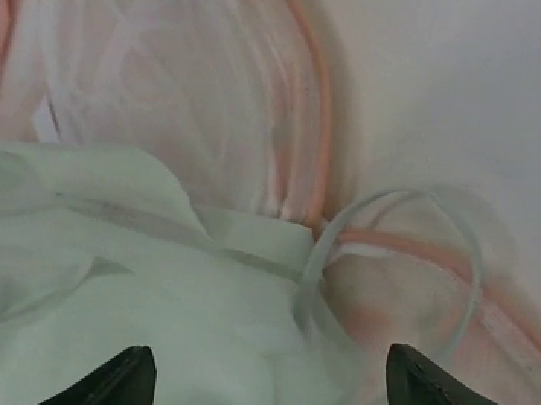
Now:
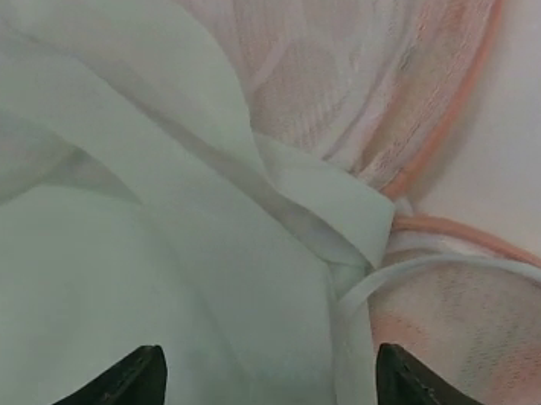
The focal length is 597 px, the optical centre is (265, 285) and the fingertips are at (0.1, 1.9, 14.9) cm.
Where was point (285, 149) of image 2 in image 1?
[231, 212]
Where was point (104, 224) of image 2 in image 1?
[131, 288]
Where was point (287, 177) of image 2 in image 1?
[231, 231]
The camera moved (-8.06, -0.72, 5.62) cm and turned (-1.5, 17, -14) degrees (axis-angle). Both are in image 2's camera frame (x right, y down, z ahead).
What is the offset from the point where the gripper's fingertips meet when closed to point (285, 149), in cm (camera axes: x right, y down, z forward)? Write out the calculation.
Same point in image 1: (231, 212)
Lens distortion: small
Corrected for the turn = (231, 212) rotated by (1.5, -17, 14) degrees = (69, 162)
Shift in x = 69 - 285 = -216 px
Pixels from centre = 69 - 265 = -196 px
Depth = (focal length * move right - pixels from centre * move ahead) / shift = (597 * (-8.06) - (-196) * 5.62) / (-216) = (-4811.82 - (-1101.52)) / (-216) = -3710.3 / (-216) = 17.2 cm
Right of the camera = (x - centre x) * depth / focal length = (285 - 265) * 17.2 / 597 = 0.6 cm
Down from the camera = (y - centre y) * depth / focal length = (149 - 285) * 17.2 / 597 = -3.9 cm
From the fingertips = (right, down, depth) - fingertips = (0.6, -3.9, 17.2) - (0.1, 1.9, 14.9) = (0.5, -5.8, 2.3) cm
Between the fingers? no
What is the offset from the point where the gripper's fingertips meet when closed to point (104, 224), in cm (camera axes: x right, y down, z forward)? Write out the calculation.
Same point in image 1: (131, 288)
Lens distortion: small
Corrected for the turn = (131, 288) rotated by (1.5, -17, 14) degrees = (-67, 212)
Shift in x = -67 - 104 = -171 px
Pixels from centre = -67 - 265 = -332 px
Depth = (focal length * move right - pixels from centre * move ahead) / shift = (597 * (-8.06) - (-332) * 5.62) / (-171) = (-4811.82 - (-1865.84)) / (-171) = -2945.98 / (-171) = 17.2 cm
Right of the camera = (x - centre x) * depth / focal length = (104 - 265) * 17.2 / 597 = -4.6 cm
Down from the camera = (y - centre y) * depth / focal length = (224 - 285) * 17.2 / 597 = -1.8 cm
From the fingertips = (right, down, depth) - fingertips = (-4.6, -1.8, 17.2) - (0.1, 1.9, 14.9) = (-4.7, -3.7, 2.3) cm
Between the fingers? no
